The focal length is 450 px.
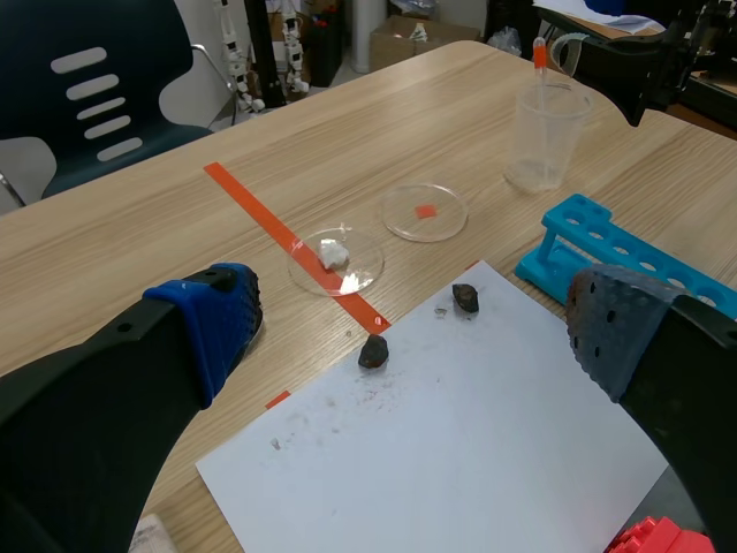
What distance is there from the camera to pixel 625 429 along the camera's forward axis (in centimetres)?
32.4

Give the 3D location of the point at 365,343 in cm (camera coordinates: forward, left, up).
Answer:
(35.5, 0.5, -4.6)

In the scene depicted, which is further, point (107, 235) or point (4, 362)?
point (107, 235)

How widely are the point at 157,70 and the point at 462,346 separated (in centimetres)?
101.4

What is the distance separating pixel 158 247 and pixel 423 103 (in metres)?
0.413

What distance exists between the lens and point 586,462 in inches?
12.15

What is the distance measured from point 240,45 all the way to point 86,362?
205.5 cm

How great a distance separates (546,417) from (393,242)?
0.215 meters

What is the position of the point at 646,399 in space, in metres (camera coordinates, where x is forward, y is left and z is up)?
(0.093, -0.057, -0.024)

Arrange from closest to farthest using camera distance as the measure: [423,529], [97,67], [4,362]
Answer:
[423,529], [4,362], [97,67]

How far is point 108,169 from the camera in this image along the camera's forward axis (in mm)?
1043

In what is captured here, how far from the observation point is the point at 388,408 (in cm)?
33.4

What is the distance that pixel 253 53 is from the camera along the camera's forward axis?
1856 mm

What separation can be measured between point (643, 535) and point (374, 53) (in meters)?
2.426

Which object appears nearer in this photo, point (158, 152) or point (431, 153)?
point (431, 153)

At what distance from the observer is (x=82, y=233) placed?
18.28 inches

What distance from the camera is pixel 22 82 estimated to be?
33.64 inches

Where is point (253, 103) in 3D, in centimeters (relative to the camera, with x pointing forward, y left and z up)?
(187.2, 49.2, 75.5)

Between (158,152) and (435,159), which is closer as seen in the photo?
(435,159)

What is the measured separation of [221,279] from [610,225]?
0.339 meters

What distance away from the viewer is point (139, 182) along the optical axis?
1.715 feet

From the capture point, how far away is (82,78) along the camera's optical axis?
0.930 metres

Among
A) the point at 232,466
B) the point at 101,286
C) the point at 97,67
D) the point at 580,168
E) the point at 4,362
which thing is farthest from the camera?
the point at 97,67
